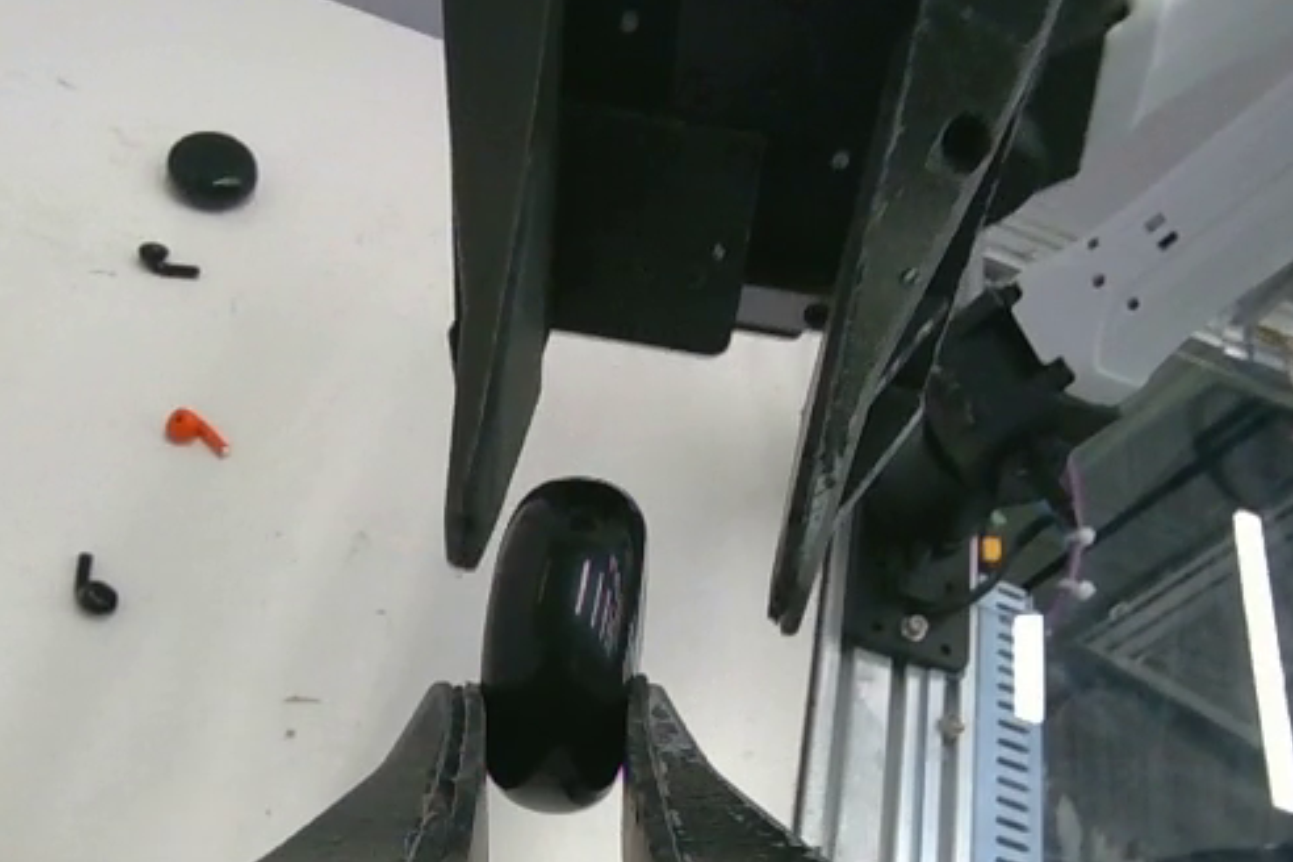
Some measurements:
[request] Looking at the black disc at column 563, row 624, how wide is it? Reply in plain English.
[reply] Just about 0.020m.
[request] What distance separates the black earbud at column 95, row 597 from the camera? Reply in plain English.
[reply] I'd say 0.448m.
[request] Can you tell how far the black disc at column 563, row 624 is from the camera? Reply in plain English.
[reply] Looks like 0.132m.
